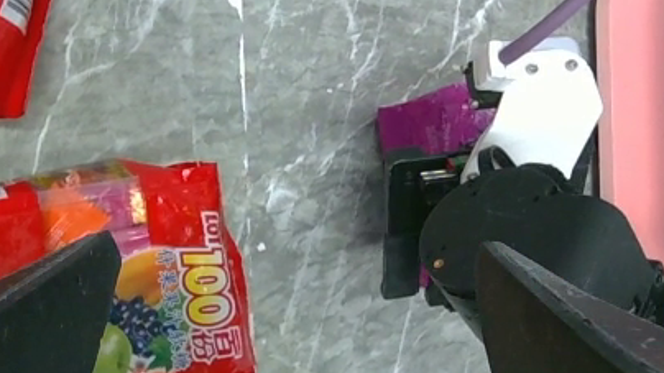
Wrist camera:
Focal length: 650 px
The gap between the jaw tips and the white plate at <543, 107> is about 18.8 cm.
